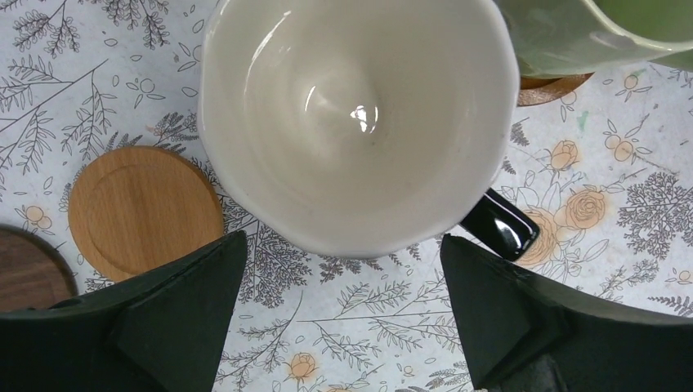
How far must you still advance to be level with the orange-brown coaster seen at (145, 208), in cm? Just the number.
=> 5
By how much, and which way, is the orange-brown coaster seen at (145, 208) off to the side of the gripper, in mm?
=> 119 to the left
